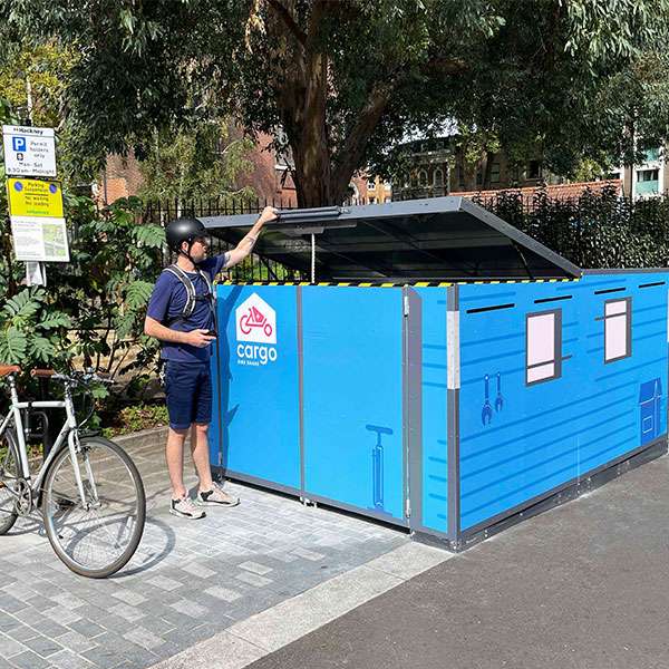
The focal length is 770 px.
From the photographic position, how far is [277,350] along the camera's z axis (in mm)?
5148

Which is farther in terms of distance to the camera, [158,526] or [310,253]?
[310,253]

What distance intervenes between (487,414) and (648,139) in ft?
46.7

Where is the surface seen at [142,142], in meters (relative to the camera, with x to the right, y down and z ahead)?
(-2.85, -2.85, 11.39)

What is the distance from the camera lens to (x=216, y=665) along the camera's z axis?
3158 millimetres

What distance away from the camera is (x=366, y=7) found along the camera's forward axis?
809 centimetres

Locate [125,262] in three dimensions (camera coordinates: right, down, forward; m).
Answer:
(-1.93, -0.66, 7.12)

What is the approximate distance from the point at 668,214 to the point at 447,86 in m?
4.96

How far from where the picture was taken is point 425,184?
25.4 metres

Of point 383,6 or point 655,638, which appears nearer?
point 655,638

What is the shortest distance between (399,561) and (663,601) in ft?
4.34

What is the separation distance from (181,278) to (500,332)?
77.1 inches

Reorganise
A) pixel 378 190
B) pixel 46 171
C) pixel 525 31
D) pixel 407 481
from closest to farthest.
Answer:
pixel 407 481 → pixel 46 171 → pixel 525 31 → pixel 378 190

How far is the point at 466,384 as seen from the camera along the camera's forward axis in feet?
13.9

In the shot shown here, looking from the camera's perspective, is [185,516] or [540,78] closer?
[185,516]

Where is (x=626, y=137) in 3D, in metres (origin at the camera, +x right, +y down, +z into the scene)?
(6.33, -4.27, 16.72)

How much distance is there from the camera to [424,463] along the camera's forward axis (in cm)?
435

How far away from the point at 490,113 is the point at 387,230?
7.77 metres

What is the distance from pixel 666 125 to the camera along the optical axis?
14.5 meters

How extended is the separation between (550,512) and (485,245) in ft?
5.83

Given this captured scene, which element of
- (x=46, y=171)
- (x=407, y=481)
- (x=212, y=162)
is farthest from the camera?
(x=212, y=162)

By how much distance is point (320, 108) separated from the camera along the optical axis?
10.7 metres

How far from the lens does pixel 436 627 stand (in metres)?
3.47
